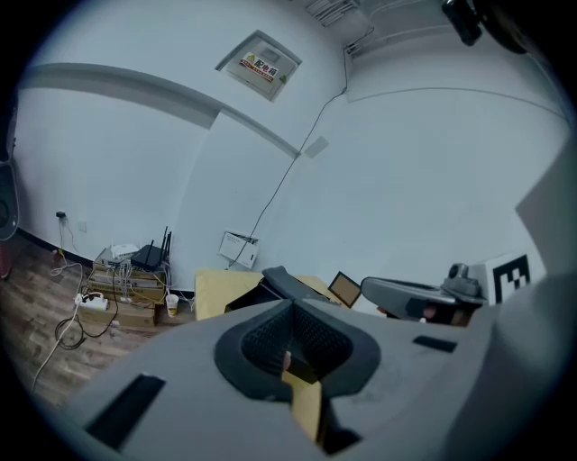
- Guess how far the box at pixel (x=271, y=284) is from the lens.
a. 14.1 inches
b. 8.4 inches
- a.
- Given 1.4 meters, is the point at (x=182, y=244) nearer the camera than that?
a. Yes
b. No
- a.
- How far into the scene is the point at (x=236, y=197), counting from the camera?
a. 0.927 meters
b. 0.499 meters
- a.
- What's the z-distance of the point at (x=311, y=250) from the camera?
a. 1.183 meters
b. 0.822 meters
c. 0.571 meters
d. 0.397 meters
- b.
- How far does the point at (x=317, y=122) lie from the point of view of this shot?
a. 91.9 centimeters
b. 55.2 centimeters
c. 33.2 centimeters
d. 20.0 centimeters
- a.
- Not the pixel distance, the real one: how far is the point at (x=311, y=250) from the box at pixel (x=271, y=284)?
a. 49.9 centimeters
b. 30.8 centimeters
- a.
